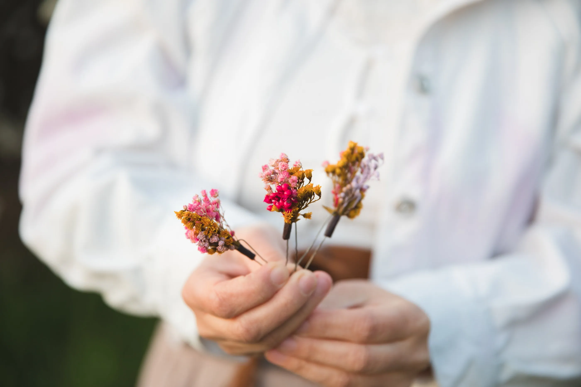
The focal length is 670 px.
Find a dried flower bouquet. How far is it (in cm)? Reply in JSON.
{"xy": [211, 226], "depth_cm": 37.4}
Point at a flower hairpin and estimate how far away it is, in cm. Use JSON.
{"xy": [347, 187], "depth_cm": 40.5}
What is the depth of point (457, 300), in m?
0.539
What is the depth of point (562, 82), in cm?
60.3
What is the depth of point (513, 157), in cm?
59.0
